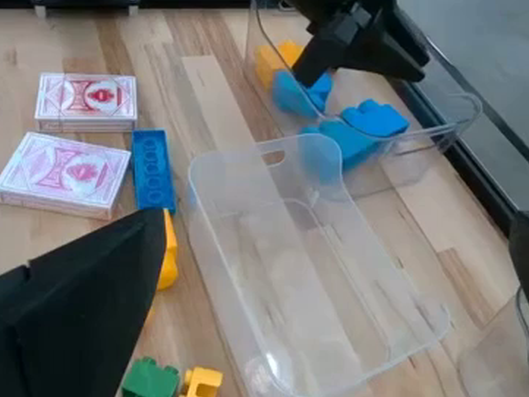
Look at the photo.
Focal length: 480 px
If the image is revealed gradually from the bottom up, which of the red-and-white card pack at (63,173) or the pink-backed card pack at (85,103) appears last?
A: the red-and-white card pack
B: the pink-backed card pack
B: the pink-backed card pack
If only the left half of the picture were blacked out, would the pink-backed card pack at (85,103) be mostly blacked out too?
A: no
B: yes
B: yes
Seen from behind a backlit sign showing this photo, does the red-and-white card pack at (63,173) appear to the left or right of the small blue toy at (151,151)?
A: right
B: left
A: right
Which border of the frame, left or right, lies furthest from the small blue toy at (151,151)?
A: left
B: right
B: right
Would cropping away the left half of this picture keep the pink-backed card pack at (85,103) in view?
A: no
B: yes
A: no
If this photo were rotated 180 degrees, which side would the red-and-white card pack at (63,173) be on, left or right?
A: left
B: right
B: right
